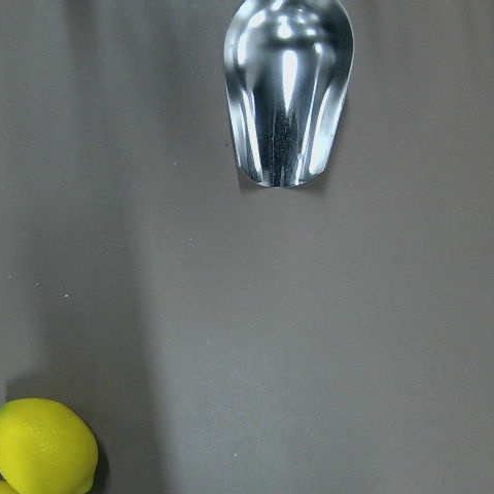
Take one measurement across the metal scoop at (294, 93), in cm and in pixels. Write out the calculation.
Physical size ≈ 9.1 cm
Edges: (227, 93), (345, 93)
Size in the image = 345 − 227 = 118 px
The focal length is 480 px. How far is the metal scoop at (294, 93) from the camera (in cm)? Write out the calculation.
Distance from the camera = focal length × physical size ÷ size in the image = 480 × 9.1 ÷ 118 = 37.0 cm
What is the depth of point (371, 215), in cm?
39.1
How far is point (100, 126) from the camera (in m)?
0.400
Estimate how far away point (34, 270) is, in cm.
40.4
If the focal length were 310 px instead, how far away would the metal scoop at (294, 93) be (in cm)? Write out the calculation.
Distance from the camera = focal length × physical size ÷ size in the image = 310 × 9.1 ÷ 118 = 23.9 cm
